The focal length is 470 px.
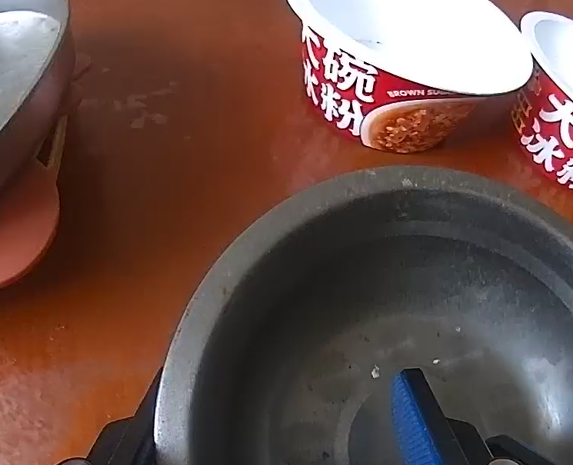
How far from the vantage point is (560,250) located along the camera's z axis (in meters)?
0.129

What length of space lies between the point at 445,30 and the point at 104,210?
180mm

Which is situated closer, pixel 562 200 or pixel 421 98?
pixel 421 98

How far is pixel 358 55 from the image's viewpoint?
14.9 centimetres

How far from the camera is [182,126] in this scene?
0.191m

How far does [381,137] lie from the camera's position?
192 millimetres

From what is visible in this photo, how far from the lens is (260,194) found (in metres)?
0.178

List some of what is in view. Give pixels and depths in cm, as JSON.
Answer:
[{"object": "tabletop", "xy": [189, 38], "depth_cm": 22.6}]

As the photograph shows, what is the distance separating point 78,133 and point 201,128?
52 mm

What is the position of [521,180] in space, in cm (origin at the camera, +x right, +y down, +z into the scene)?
(11.3, -2.6, 20.9)

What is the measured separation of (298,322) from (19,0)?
17.0cm

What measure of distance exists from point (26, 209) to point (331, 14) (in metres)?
0.163

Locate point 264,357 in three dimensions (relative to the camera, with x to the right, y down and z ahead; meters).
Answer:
(-0.006, 0.033, 0.124)

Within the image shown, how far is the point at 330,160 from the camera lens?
194 millimetres

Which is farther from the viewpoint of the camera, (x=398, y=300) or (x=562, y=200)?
(x=562, y=200)

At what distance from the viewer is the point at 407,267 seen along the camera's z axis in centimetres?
14.3

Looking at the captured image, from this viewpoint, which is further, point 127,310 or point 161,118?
point 161,118

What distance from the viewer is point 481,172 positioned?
206 millimetres
